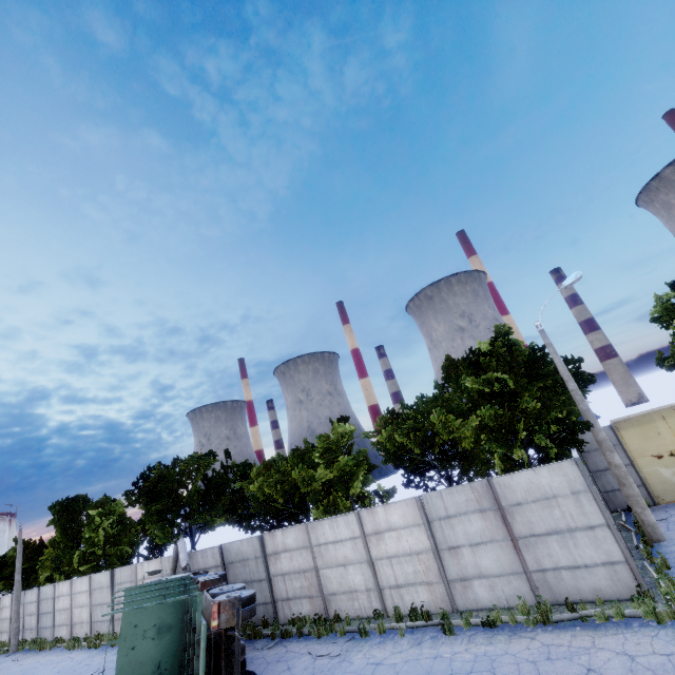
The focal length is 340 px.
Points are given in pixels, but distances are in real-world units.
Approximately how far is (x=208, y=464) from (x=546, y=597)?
2263 cm

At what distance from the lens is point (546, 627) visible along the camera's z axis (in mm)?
9305

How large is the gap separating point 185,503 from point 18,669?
12.9 m

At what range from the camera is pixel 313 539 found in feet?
48.6

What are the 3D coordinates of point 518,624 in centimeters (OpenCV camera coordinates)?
(525, 834, 979)

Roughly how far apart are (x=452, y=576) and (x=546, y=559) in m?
3.17

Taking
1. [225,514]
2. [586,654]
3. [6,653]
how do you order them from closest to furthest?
[586,654]
[225,514]
[6,653]

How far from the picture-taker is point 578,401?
1395 centimetres

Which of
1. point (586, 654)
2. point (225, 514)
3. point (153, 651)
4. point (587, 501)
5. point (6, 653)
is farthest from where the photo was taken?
point (6, 653)

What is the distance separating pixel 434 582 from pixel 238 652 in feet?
22.0

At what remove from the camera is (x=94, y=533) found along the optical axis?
89.7 ft

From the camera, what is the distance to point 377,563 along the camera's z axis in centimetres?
1323

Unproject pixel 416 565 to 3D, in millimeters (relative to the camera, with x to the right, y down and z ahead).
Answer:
(2899, 8425, 12453)

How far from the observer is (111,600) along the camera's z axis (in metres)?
22.1

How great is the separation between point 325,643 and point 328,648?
15.4 inches

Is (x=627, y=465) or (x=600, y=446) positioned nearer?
(x=600, y=446)

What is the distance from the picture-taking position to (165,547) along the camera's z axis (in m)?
31.7

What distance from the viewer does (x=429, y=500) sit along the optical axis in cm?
1280

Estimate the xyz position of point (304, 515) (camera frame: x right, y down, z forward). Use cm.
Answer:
(-184, 986, 1872)

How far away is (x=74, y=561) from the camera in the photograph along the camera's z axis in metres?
26.1

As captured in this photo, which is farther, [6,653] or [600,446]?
[6,653]

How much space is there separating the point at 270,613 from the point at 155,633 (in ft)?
15.6

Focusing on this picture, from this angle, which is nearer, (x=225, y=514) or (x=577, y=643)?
(x=577, y=643)
